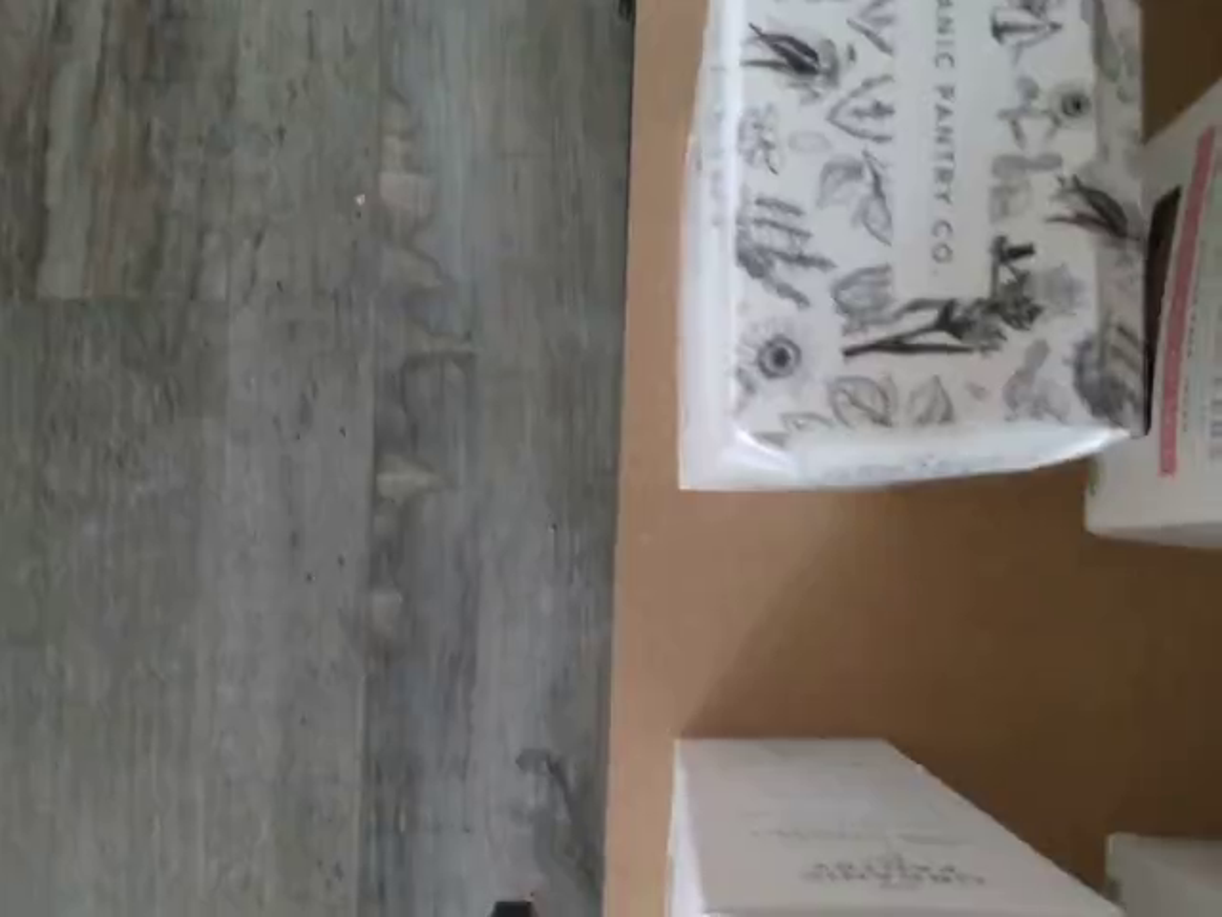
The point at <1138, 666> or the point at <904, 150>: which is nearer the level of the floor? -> point at <1138, 666>
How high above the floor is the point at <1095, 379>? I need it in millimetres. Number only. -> 262
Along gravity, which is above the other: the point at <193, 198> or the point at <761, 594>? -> point at <761, 594>
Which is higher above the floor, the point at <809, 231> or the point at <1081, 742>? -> point at <809, 231>
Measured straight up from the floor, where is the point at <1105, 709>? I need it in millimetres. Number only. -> 81
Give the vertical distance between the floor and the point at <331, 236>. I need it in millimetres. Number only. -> 0
